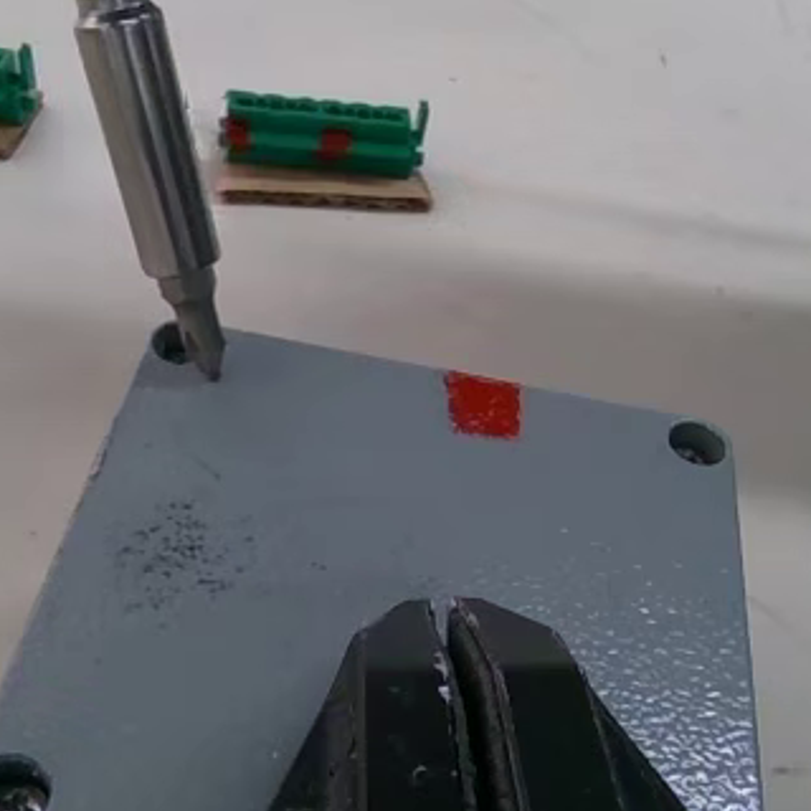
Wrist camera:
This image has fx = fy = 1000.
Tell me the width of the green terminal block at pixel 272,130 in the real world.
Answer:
1.5 cm
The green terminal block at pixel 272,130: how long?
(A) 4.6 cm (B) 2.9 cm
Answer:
A
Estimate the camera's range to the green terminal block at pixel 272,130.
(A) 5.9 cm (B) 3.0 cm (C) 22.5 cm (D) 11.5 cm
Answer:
C
